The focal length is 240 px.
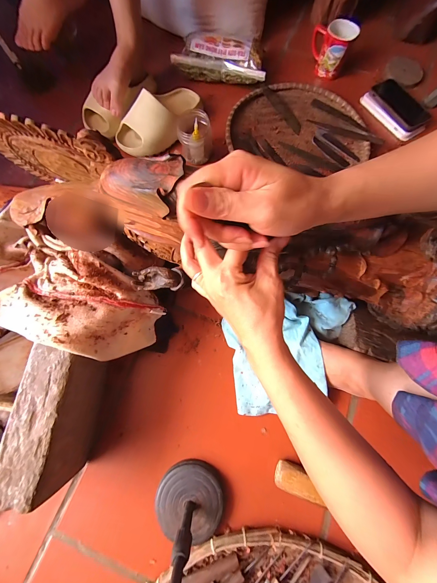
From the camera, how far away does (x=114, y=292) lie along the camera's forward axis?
0.344 meters

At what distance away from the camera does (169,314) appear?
1.569 ft

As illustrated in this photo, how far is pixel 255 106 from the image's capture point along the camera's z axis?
0.619 meters

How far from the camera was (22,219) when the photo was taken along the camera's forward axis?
0.314 metres

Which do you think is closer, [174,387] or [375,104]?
[174,387]

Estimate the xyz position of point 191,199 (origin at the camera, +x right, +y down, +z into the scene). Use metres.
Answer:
(-0.017, -0.059, 0.152)

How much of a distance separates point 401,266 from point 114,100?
0.662 meters

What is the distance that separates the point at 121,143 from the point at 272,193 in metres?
0.561

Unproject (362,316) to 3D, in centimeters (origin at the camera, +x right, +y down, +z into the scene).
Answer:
(26.6, 4.6, 43.8)

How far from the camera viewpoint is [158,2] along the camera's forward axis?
2.130 ft

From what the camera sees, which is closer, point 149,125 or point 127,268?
point 127,268

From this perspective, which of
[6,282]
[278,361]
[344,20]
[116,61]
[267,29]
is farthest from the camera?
[267,29]

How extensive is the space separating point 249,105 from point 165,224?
526 millimetres

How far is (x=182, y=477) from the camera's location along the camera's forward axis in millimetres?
386

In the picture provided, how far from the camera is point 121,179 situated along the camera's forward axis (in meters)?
0.277

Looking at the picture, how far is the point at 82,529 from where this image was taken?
37.9cm

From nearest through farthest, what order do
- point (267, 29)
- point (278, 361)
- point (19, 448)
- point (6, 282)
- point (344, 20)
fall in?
point (278, 361), point (19, 448), point (6, 282), point (344, 20), point (267, 29)

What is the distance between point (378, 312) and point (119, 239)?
444 mm

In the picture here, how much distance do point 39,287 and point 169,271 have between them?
19.1 cm

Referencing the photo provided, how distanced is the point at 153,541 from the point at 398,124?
101.5 cm

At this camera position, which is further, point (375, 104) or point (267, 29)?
point (267, 29)

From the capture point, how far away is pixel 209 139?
0.527 m

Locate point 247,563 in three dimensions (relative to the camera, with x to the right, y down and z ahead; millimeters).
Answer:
(45, 418, 365)
